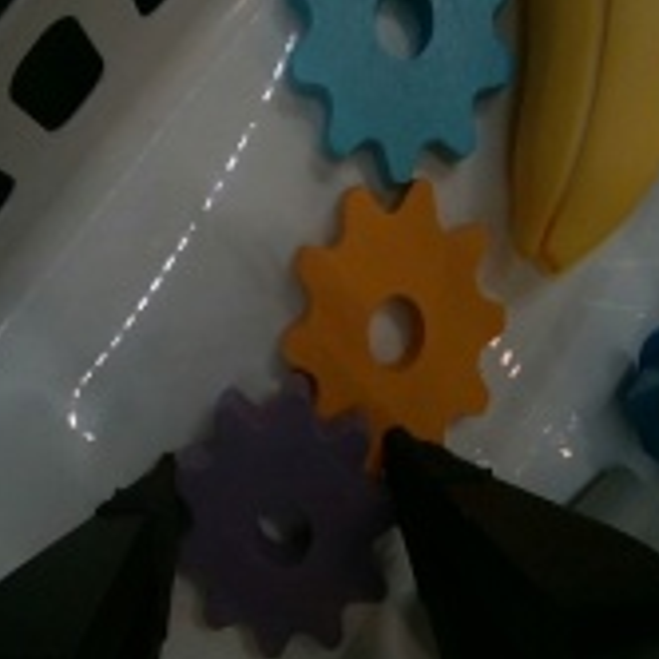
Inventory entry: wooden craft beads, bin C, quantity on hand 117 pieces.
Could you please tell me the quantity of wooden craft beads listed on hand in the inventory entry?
The entry lists 117 pieces on hand.
Estimate how far from the lens point (307,188) is. Measure in mm.
151 mm
Say whether point (53,208) is located less than 300 mm from the camera that shot this.
yes
Could you estimate how far the orange gear at (387,307) is from the camera? Measure in mm.
154 mm
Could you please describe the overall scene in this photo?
Three toy-like gears, one light blue, one orange and one dark purple, lie in a line on a pale, shiny surface. A yellow banana-like object is at the upper right, and part of a blue object shows at the right edge. Two dark gripper fingers reach in from the bottom, on either side of the purple gear.
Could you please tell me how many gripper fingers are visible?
Two gripper fingers.
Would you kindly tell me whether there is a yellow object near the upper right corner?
Yes, there is.
